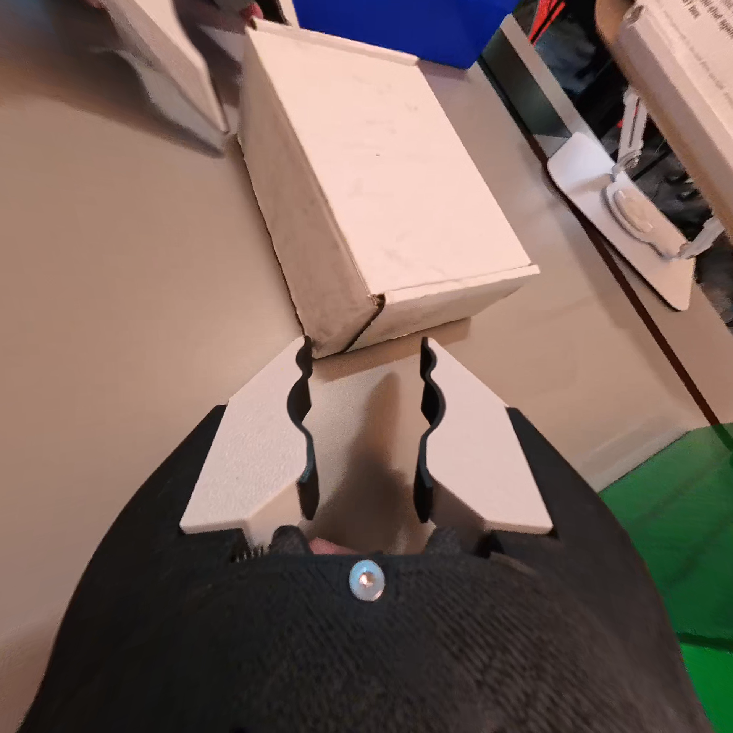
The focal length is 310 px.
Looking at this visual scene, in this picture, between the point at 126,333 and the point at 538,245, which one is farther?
the point at 538,245

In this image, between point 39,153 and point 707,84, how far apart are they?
427mm

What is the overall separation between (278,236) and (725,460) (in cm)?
28.0

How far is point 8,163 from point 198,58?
0.096 meters

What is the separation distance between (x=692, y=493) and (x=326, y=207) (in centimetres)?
21.7

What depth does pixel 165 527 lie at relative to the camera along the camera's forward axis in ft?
0.199

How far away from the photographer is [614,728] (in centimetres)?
3.7

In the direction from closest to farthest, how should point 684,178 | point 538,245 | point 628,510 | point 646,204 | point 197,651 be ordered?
point 197,651, point 628,510, point 538,245, point 646,204, point 684,178

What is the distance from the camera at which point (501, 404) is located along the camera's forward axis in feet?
0.303

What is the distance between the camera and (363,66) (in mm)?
168

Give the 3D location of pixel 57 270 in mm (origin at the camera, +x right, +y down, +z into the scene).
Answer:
(-128, -40, 127)

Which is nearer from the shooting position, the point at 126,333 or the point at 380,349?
the point at 126,333

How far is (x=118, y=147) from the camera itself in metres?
0.155

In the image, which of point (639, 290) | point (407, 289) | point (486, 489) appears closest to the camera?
point (486, 489)

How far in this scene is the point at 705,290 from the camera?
2214 mm

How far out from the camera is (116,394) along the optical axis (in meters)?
0.121

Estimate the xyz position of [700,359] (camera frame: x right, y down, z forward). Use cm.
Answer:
(34.9, -0.8, 32.2)

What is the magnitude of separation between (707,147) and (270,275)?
324 mm

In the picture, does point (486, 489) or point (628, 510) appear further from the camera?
point (628, 510)

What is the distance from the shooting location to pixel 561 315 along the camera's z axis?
254 mm

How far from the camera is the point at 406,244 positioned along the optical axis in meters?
0.133

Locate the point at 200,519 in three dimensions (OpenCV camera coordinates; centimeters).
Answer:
(-3.3, 3.1, 6.2)

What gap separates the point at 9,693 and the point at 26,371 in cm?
9.7
